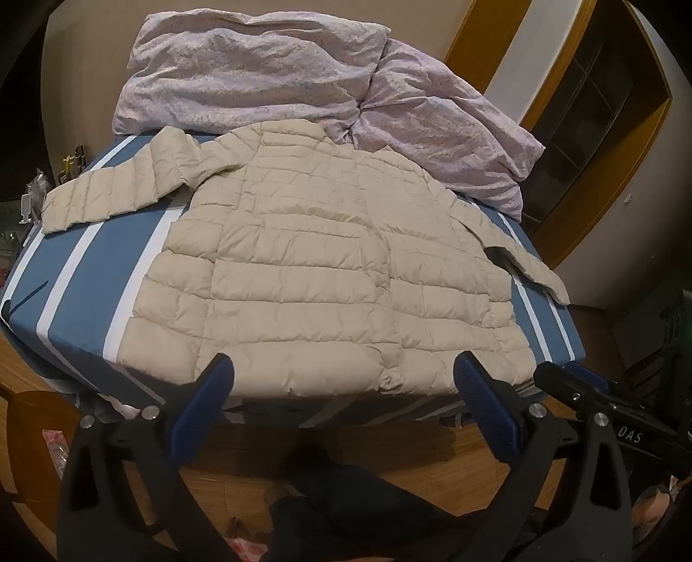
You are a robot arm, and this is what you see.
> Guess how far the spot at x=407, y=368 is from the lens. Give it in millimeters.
about 253 mm
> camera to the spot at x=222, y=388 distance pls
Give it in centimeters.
about 9.2 cm
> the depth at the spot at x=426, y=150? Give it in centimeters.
about 57.9 cm
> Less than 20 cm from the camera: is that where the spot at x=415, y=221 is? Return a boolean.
false
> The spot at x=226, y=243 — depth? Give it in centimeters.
about 27.3 cm
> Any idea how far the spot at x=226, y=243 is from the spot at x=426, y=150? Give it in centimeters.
about 53.5 cm
